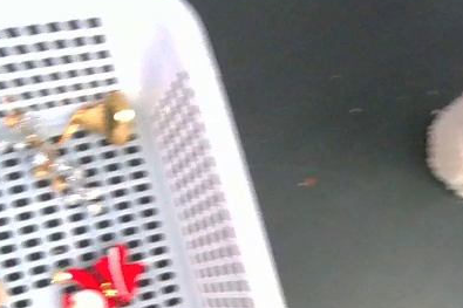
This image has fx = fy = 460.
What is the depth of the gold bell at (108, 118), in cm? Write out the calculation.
Physical size ≈ 4.1 cm
Edges: (72, 118), (134, 118)
Size in pixels = 134 - 72 = 62 px
Depth = focal length * physical size / size in pixels = 460 * 4.1 / 62 = 30.4 cm
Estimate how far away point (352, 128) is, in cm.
38.7
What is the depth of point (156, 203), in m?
0.333
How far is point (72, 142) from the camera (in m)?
0.322
